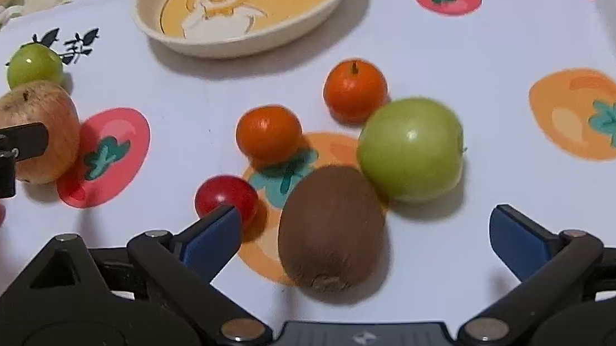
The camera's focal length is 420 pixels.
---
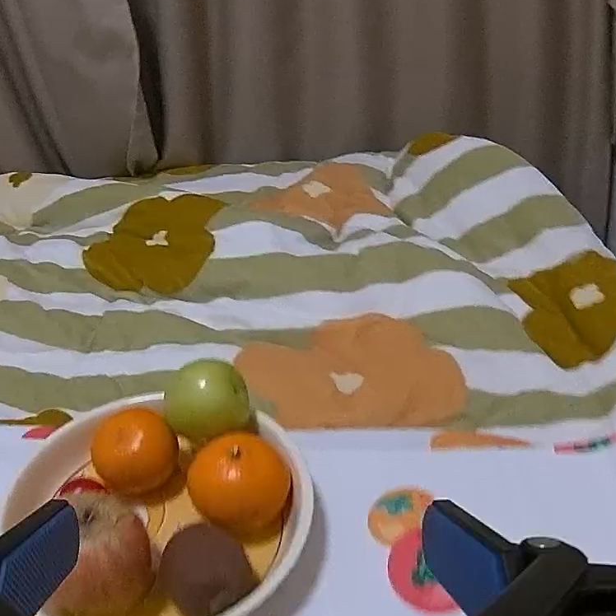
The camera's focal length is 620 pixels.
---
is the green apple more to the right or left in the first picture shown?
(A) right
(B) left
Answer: A
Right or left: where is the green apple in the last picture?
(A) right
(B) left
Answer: B
